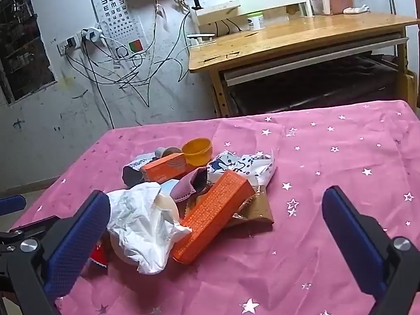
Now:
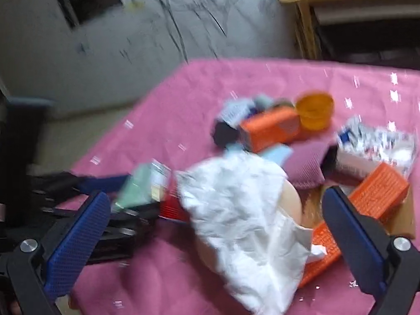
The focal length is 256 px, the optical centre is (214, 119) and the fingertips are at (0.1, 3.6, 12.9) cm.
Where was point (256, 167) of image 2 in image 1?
[143, 185]
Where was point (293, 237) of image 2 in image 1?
[162, 217]
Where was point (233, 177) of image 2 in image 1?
[128, 192]
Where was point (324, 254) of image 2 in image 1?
[189, 231]
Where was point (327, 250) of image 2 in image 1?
[193, 230]
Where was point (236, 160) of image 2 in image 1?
[134, 187]
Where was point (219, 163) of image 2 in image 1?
[123, 191]
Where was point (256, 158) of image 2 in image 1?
[146, 183]
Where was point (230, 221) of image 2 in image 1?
[125, 216]
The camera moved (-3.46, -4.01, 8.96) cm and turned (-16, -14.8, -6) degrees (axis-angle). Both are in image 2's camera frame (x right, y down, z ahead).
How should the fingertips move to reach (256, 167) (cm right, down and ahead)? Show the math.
Match in image 1: (143, 185)
Lens distortion: small
Corrected for the turn = (143, 185) rotated by (16, 14.8, 6) degrees = (210, 107)
Disparity in y = 107 - 167 = -60 px
Pixels from centre = 107 - 119 = -12 px
Depth = (focal length * move down - pixels from centre * move ahead) / disparity = (256 * (-4.01) - (-12) * 8.96) / (-60) = (-1026.56 - (-107.52)) / (-60) = -919.04 / (-60) = 15.3 cm
Right of the camera = (x - centre x) * depth / focal length = (256 - 214) * 15.3 / 256 = 2.5 cm
Down from the camera = (y - centre y) * depth / focal length = (167 - 119) * 15.3 / 256 = 2.9 cm
Offset = (right, down, depth) - fingertips = (2.5, 2.9, 15.3) - (0.1, 3.6, 12.9) = (2.4, -0.7, 2.4) cm
Between the fingers? no
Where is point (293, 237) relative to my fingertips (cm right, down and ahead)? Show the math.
Match in image 1: (162, 217)
Lens distortion: large, but it has little effect on this depth
Corrected for the turn = (162, 217) rotated by (16, 14.8, 6) degrees = (225, 138)
Disparity in y = 138 - 237 = -99 px
Pixels from centre = 138 - 119 = 19 px
Depth = (focal length * move down - pixels from centre * move ahead) / disparity = (256 * (-4.01) - 19 * 8.96) / (-99) = (-1026.56 - 170.24) / (-99) = -1196.8 / (-99) = 12.1 cm
Right of the camera: about 4.2 cm
Down from the camera: about 6.3 cm
Offset = (right, down, depth) - fingertips = (4.2, 6.3, 12.1) - (0.1, 3.6, 12.9) = (4.1, 2.7, -0.8) cm
Between the fingers? no
